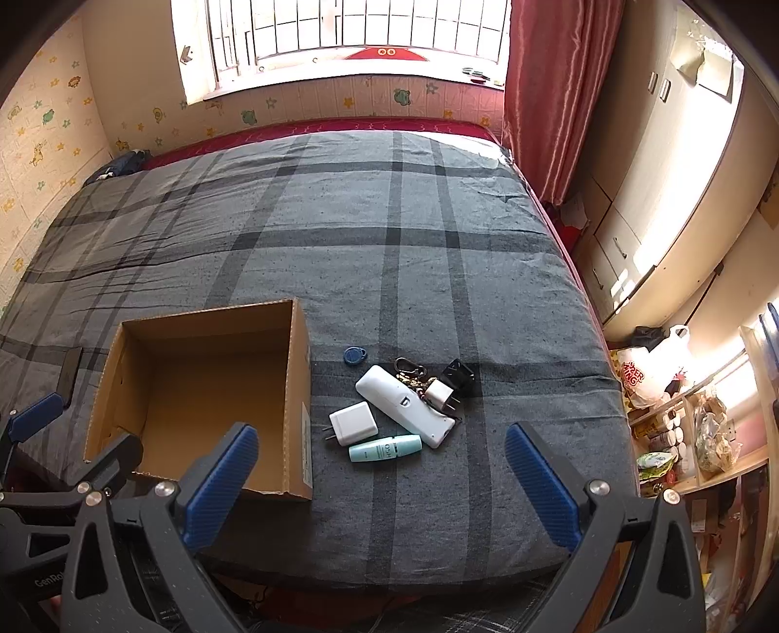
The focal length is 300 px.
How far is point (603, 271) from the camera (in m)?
1.021
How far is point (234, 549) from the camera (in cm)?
27.5
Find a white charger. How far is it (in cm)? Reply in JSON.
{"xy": [354, 422], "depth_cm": 35.6}
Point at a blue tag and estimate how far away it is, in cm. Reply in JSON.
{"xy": [352, 356], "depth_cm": 42.3}
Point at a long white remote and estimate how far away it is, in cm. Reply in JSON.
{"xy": [404, 404], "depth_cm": 37.5}
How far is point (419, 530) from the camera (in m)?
0.297
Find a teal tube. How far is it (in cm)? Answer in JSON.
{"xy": [385, 448], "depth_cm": 33.9}
